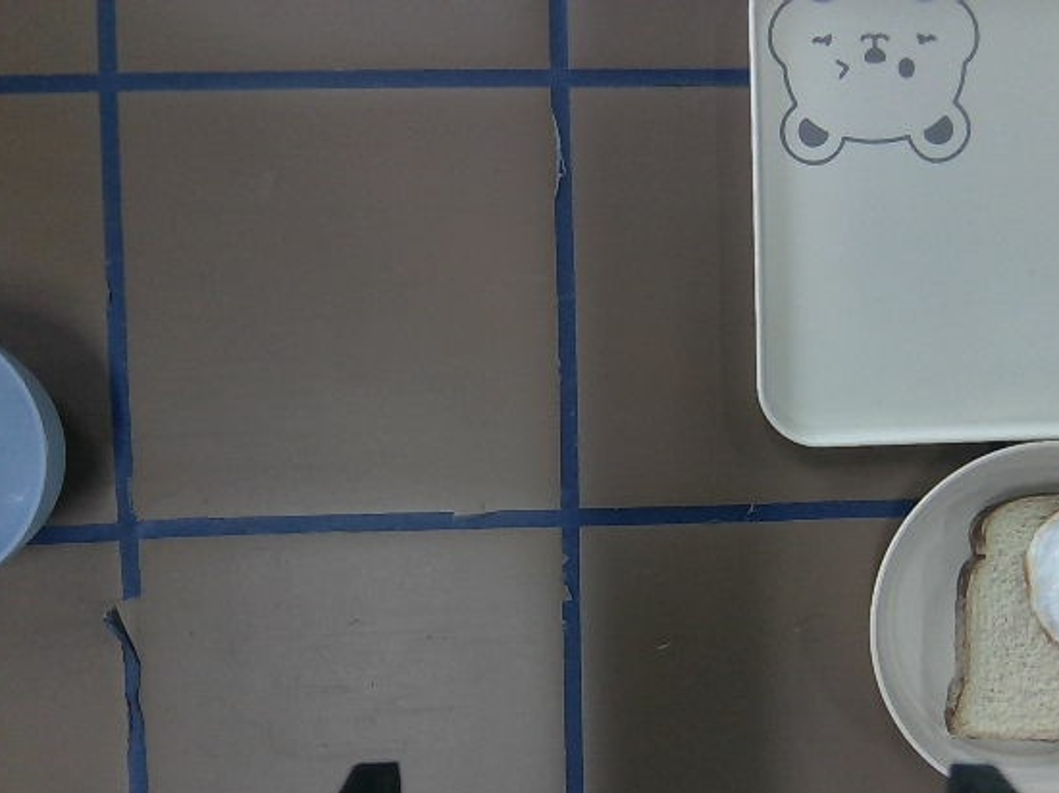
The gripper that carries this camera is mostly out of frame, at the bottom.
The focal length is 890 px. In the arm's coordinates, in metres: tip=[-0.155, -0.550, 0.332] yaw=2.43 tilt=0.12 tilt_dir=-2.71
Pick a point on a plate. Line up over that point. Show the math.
Plate: at (929, 549)
Going straight down, the gripper lands at: (597, 565)
Error right in the picture ≈ 0.185 m
Error up in the picture ≈ 0.005 m
Picture right, in the arm's axes = (cos(yaw), sin(yaw)) = (cos(2.43), sin(2.43)) = (-0.757, 0.653)
Picture up, in the arm's axes = (-sin(yaw), cos(yaw)) = (-0.653, -0.757)
Move = error right × picture right + error up × picture up = 0.185 × (-0.757, 0.653) + 0.005 × (-0.653, -0.757) = (-0.143, 0.117) m
Target = tip + move = (-0.155, -0.550) + (-0.143, 0.117) = (-0.298, -0.433) m
Length of the move = √((-0.143)² + 0.117²) = 0.185 m
Lined up to begin with (within 0.02 m)? 0.185 ≥ 0.02, so no
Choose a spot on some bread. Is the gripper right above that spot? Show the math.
Bread: at (1019, 688)
Going straight down, the gripper lands at: (597, 565)
Error right in the picture ≈ 0.228 m
Error up in the picture ≈ -0.071 m
Picture right, in the arm's axes = (cos(yaw), sin(yaw)) = (cos(2.43), sin(2.43)) = (-0.757, 0.653)
Picture up, in the arm's axes = (-sin(yaw), cos(yaw)) = (-0.653, -0.757)
Move = error right × picture right + error up × picture up = 0.228 × (-0.757, 0.653) + (-0.071) × (-0.653, -0.757) = (-0.126, 0.203) m
Target = tip + move = (-0.155, -0.550) + (-0.126, 0.203) = (-0.281, -0.347) m
Length of the move = √((-0.126)² + 0.203²) = 0.239 m
Lined up (within 0.02 m)? 0.239 ≥ 0.02, so no
